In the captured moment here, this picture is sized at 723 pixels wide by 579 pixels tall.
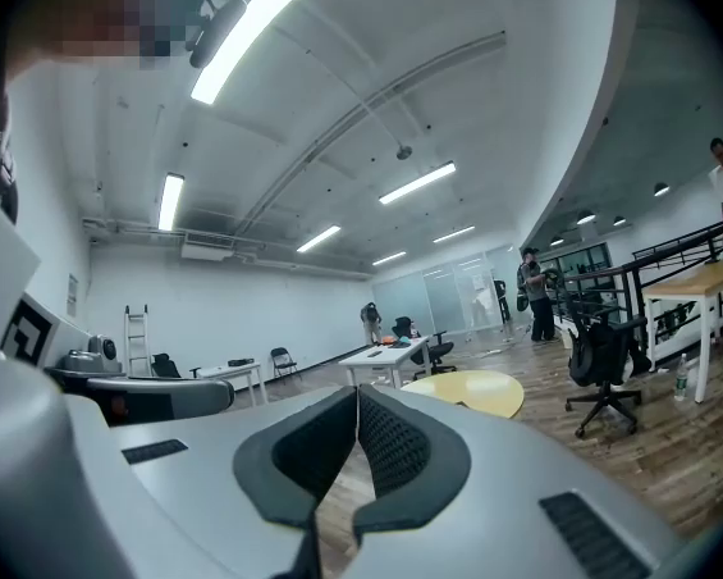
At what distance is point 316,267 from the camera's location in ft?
17.296

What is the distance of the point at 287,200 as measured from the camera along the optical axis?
3.557 metres

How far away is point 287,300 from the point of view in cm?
490.5

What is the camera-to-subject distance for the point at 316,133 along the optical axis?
204.6 centimetres

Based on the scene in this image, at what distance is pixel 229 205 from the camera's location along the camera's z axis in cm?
288.2

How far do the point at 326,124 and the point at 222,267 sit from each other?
3.615 metres

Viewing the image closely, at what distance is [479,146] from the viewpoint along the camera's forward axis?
2.783 m

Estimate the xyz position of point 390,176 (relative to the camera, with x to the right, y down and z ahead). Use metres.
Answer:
(0.582, -2.229, 3.483)

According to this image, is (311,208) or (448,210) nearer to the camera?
(311,208)

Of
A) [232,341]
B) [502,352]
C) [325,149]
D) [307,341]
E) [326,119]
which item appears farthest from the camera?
[307,341]

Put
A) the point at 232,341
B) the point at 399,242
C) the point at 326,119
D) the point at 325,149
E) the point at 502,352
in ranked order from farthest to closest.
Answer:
the point at 399,242 → the point at 232,341 → the point at 502,352 → the point at 325,149 → the point at 326,119

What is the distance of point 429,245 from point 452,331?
2.915 meters

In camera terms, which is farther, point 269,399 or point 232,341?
point 232,341

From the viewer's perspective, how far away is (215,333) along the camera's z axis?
11.041 feet

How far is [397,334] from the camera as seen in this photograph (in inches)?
119.38

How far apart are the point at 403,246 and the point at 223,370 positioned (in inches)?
248.14

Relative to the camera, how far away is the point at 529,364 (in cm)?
209.2

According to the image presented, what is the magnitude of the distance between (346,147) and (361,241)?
4.098 m

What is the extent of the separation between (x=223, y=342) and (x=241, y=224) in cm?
243.3

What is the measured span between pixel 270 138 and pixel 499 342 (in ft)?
17.297

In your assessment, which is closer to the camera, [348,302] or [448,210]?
[448,210]

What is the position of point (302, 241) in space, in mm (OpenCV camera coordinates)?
(-1698, -1389, 5378)

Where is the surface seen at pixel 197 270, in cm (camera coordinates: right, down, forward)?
(-343.4, -39.3, 334.0)
